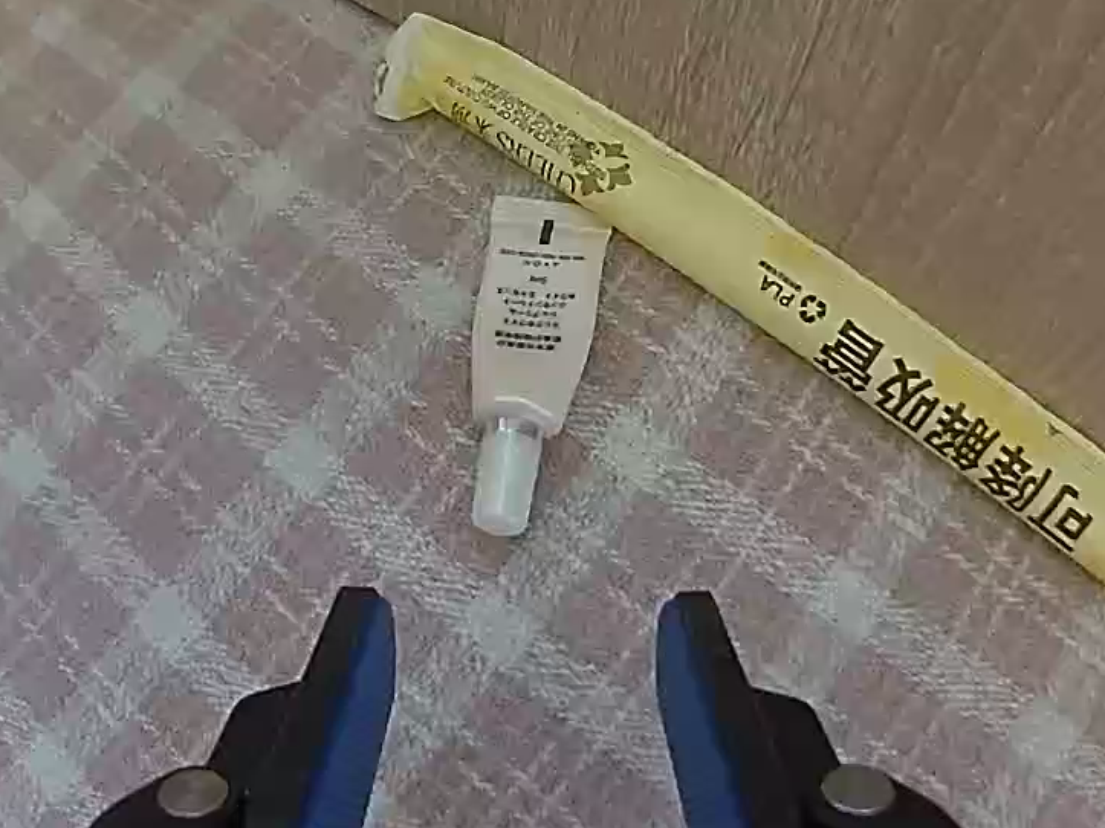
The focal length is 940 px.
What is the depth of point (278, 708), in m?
0.091
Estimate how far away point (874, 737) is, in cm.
14.6
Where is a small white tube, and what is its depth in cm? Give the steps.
Position in the image: (532, 327)
Opposite edges: (472, 359), (578, 376)
Size in pixels = √((578 - 472)² + (376 - 359)²) = 107 px
Actual size ≈ 1.9 cm
Depth = focal length · actual size / size in pixels = 940 · 1.9 / 107 = 16.7 cm
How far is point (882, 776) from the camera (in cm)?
7.7
